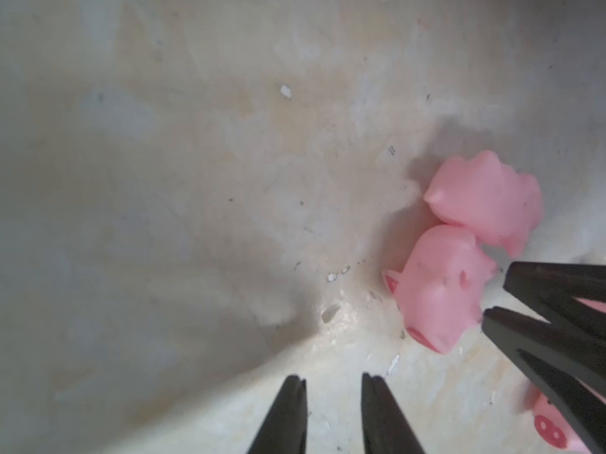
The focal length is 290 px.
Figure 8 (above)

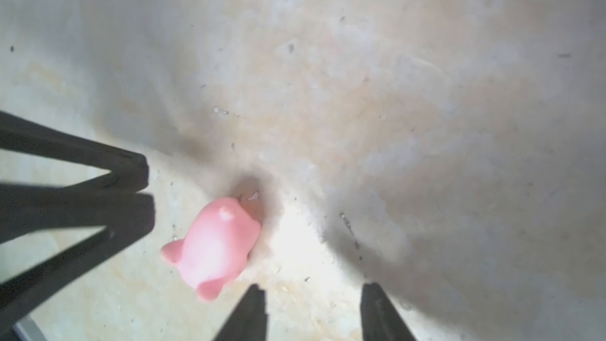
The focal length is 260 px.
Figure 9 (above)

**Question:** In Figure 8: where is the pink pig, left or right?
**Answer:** right

